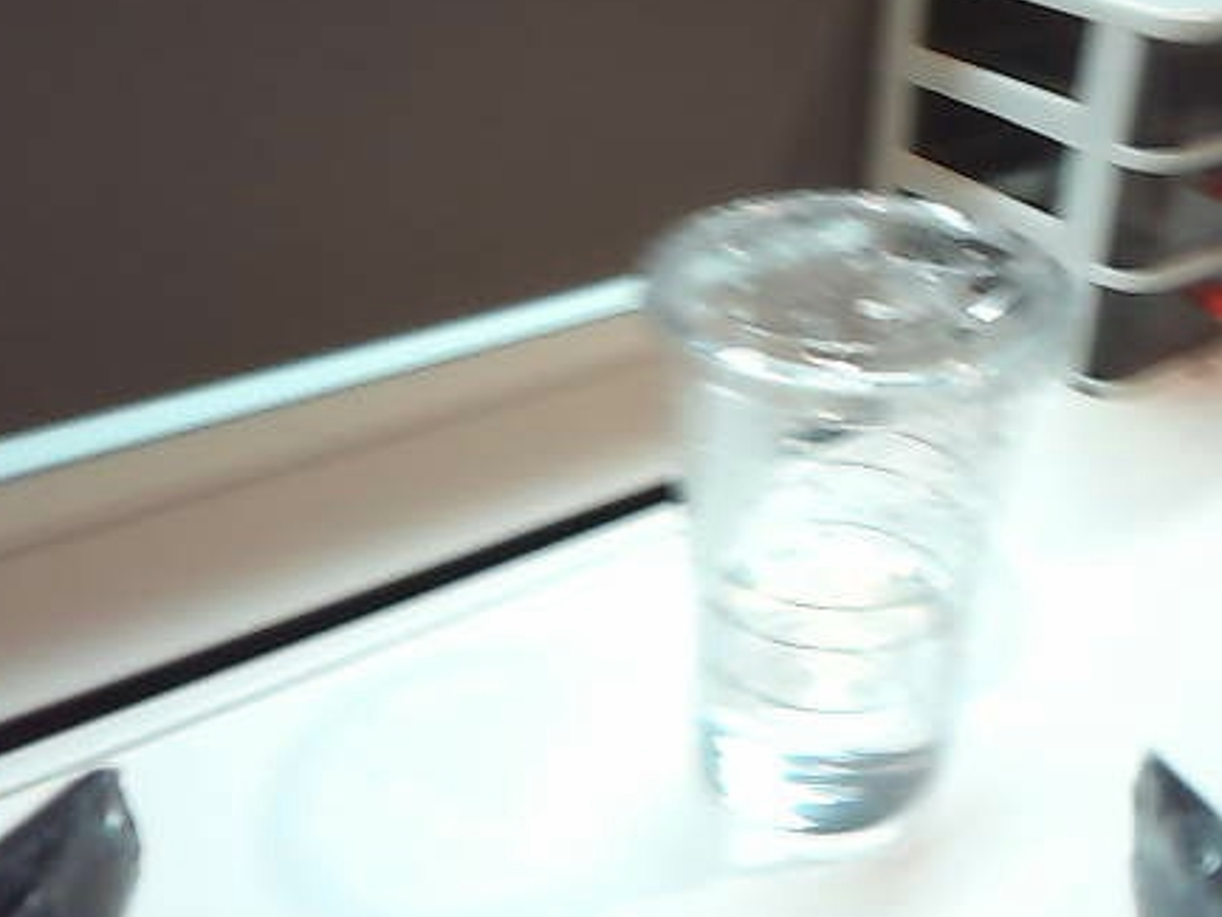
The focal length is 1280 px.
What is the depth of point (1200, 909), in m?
0.087
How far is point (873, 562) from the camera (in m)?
0.275
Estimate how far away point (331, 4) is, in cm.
44.7
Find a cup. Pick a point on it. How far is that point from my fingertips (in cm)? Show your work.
Where the fingertips would meet: at (626, 813), depth: about 9.5 cm
Cup: at (856, 337), depth: about 26.2 cm
Forward = object depth - fingertip depth = 26.2 - 9.5 = 16.7 cm
Right of the fingertips: about 3.1 cm
Down from the fingertips: about -3.0 cm
Distance = sqrt(forward^2 + right^2 + down^2) = sqrt(16.7^2 + 3.1^2 + (-3.0)^2) = 17.2 cm
